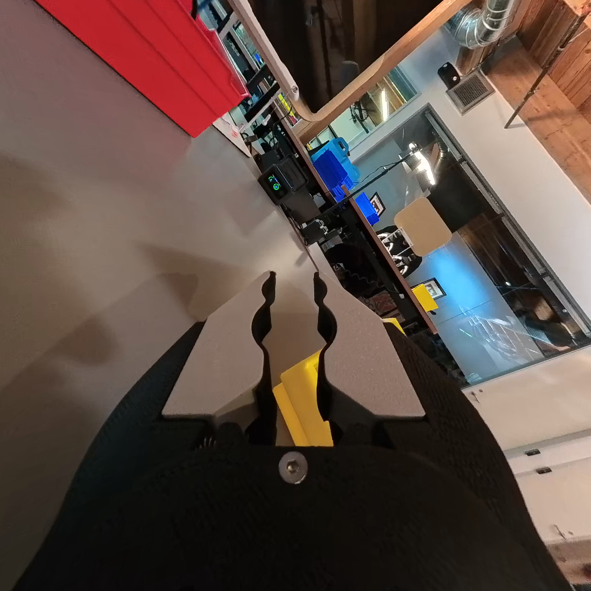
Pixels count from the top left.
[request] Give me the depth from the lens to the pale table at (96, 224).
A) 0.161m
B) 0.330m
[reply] A
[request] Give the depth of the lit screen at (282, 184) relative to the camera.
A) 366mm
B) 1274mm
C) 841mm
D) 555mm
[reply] D
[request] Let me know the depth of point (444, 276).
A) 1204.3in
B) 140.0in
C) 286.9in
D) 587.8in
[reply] B
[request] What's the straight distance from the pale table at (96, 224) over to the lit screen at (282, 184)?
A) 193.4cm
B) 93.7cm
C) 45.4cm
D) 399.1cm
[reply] C
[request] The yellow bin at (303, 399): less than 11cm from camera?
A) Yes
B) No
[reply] B
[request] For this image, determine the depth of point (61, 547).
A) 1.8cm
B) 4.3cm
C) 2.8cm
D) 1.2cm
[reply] B
